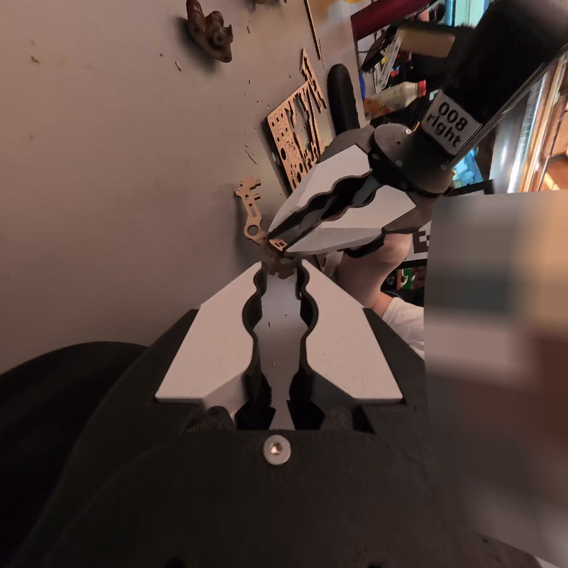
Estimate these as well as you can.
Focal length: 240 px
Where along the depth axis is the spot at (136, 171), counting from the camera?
Approx. 4.2 inches

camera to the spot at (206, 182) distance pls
Approx. 5.7 inches

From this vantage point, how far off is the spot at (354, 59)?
Approx. 21.9 inches

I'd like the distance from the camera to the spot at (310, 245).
Approx. 5.7 inches

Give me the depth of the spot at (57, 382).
Approx. 2.8 inches

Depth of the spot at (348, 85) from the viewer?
Approx. 16.2 inches

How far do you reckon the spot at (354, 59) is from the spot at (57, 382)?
Approx. 30.4 inches

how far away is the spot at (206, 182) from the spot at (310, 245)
Approx. 2.9 inches

